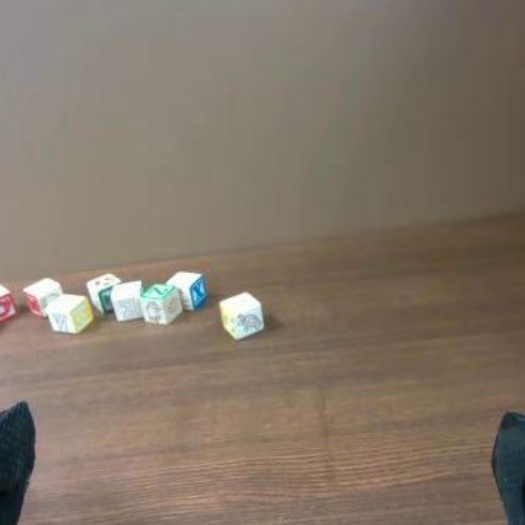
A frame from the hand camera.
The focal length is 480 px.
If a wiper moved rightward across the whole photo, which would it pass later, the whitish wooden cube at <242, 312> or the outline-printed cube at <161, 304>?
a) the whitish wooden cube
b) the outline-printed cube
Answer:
a
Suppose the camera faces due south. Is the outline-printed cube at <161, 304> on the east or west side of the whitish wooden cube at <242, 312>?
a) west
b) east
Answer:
b
